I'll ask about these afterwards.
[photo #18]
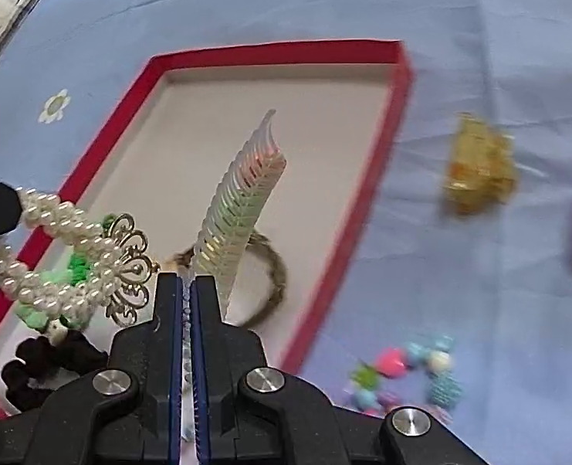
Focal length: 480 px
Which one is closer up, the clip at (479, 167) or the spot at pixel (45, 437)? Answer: the spot at pixel (45, 437)
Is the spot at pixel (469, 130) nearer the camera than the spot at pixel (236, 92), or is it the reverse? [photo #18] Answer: the spot at pixel (469, 130)
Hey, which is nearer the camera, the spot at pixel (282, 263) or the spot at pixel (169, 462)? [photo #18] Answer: the spot at pixel (169, 462)
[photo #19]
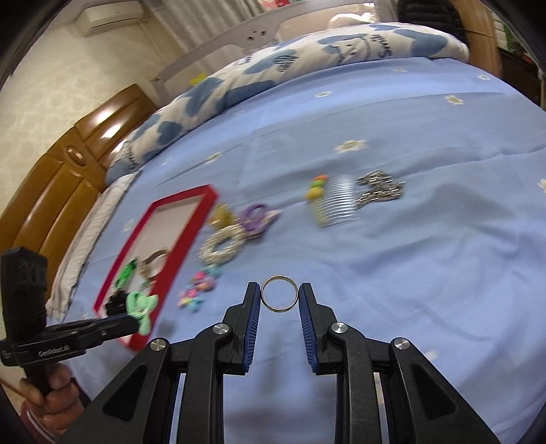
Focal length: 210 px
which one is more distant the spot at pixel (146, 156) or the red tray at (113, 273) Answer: the spot at pixel (146, 156)
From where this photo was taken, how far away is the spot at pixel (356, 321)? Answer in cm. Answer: 14.5cm
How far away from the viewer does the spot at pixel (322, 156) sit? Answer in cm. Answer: 30.1cm
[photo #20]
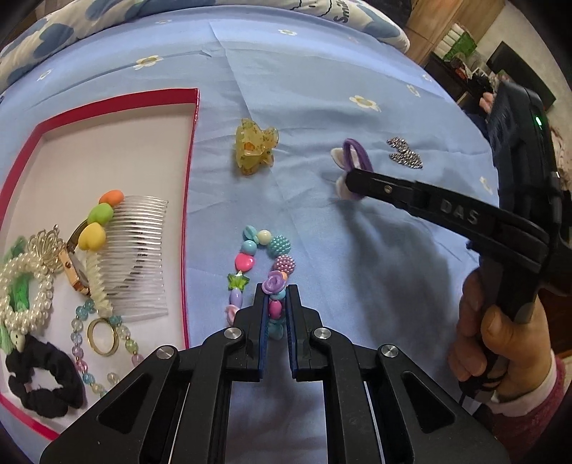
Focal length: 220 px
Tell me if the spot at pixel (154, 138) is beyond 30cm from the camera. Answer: no
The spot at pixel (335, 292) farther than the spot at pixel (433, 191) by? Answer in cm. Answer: 5.8cm
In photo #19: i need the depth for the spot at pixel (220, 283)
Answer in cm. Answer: 23.3cm
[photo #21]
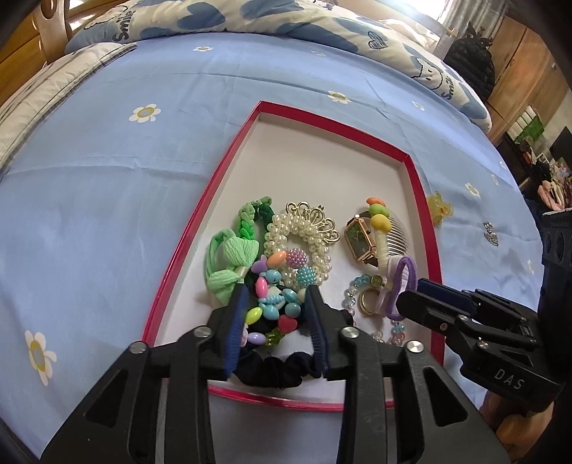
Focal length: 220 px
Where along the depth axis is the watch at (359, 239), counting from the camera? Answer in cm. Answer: 17.7cm
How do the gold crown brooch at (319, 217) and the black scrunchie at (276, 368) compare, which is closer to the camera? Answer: the black scrunchie
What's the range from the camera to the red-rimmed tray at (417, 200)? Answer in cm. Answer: 22.2cm
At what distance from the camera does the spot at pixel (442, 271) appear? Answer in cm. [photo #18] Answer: 21.1cm
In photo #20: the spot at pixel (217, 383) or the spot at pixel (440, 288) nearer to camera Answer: the spot at pixel (217, 383)
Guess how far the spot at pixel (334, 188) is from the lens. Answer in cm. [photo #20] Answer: 18.4cm
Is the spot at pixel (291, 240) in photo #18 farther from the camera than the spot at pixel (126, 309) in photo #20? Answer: yes
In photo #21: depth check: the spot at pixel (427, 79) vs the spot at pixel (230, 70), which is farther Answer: the spot at pixel (427, 79)
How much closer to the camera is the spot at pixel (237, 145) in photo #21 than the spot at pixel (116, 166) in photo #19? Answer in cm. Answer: 65.5cm
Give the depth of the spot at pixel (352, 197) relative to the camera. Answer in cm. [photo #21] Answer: 21.8cm
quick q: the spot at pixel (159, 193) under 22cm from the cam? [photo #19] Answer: no
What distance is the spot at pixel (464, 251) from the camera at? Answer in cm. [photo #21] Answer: 22.7cm
